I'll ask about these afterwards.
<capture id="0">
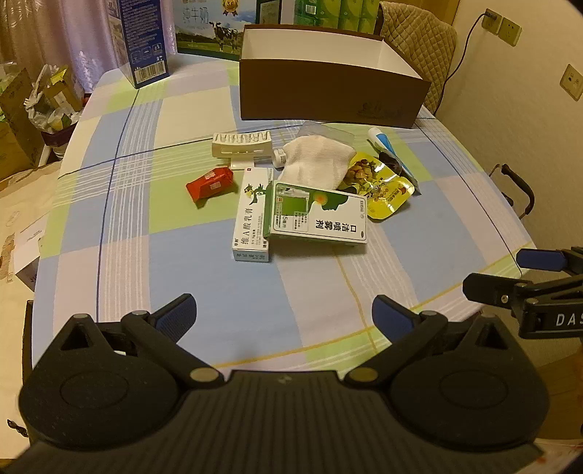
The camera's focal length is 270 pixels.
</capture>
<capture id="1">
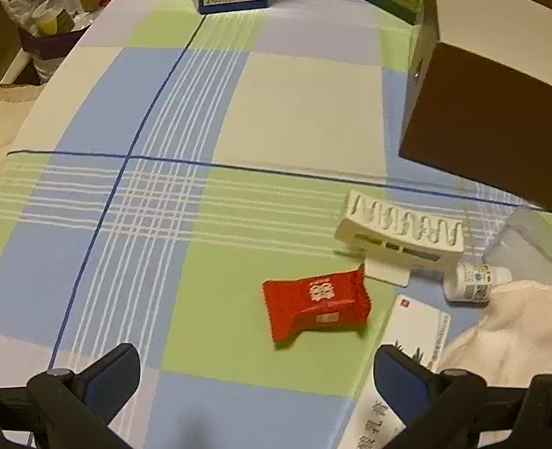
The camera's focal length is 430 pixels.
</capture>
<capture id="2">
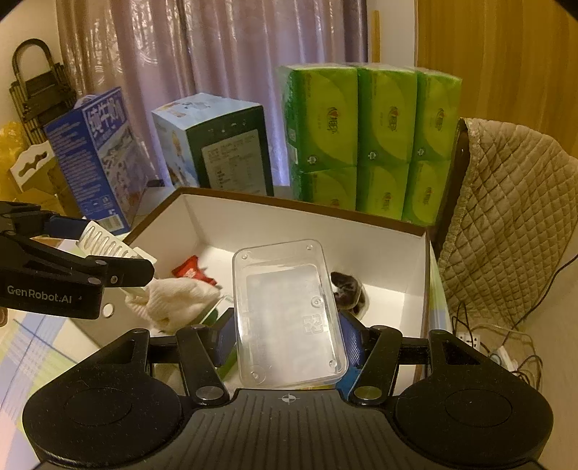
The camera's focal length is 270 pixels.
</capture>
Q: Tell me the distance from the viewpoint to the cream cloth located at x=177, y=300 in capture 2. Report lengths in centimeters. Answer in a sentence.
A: Looking through the camera, the cream cloth located at x=177, y=300 in capture 2 is about 28.4 cm away.
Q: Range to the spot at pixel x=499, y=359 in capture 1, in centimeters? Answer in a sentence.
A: By my estimate, the spot at pixel x=499, y=359 in capture 1 is 20.9 cm from the camera.
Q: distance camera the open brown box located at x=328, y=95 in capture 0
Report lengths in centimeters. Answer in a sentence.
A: The open brown box located at x=328, y=95 in capture 0 sits 41.5 cm from the camera.
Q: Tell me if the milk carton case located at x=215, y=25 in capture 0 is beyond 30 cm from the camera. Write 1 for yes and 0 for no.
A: 1
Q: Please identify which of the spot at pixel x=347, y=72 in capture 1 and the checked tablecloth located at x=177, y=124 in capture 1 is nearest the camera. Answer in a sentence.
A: For the spot at pixel x=347, y=72 in capture 1 versus the checked tablecloth located at x=177, y=124 in capture 1, closer to the camera is the checked tablecloth located at x=177, y=124 in capture 1.
